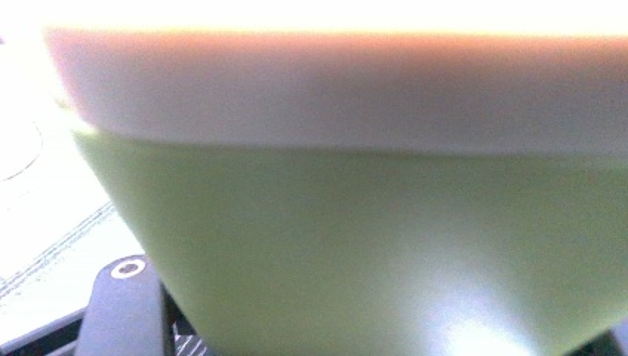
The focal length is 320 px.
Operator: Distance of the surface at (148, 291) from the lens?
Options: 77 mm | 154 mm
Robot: 77 mm
